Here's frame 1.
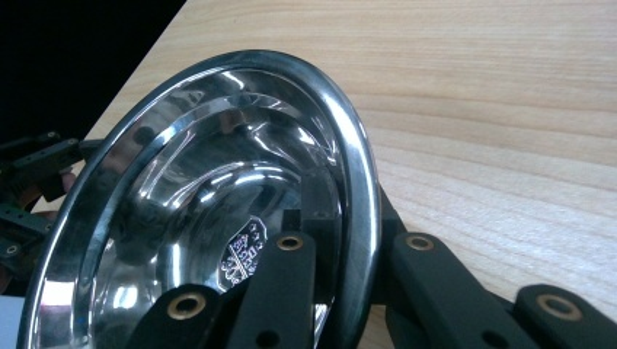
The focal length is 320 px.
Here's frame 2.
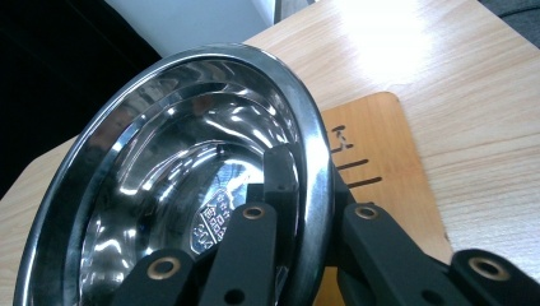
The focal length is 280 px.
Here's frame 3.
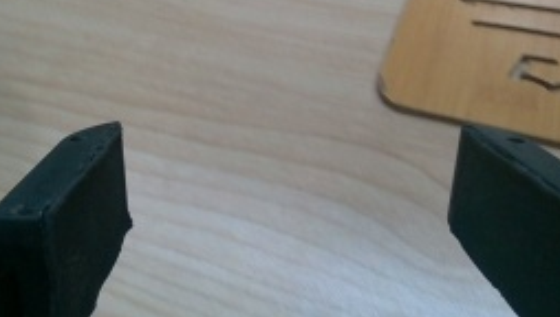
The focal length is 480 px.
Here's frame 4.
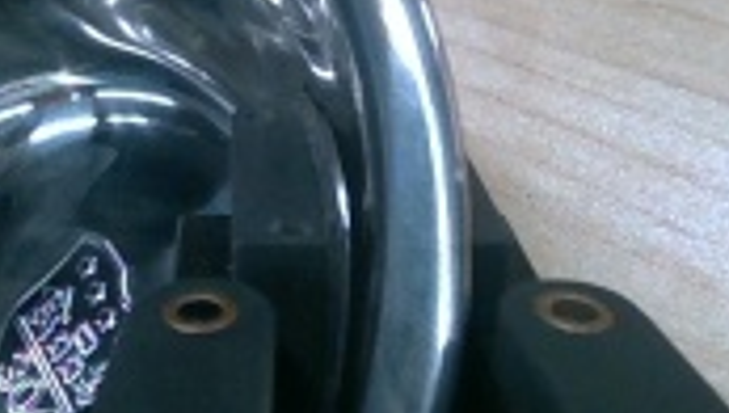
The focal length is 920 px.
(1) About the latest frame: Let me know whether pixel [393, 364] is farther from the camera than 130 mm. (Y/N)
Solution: N
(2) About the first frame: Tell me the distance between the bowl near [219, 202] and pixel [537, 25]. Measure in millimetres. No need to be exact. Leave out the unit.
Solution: 181
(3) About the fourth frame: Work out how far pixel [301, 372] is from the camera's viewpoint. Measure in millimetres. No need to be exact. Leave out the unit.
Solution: 79
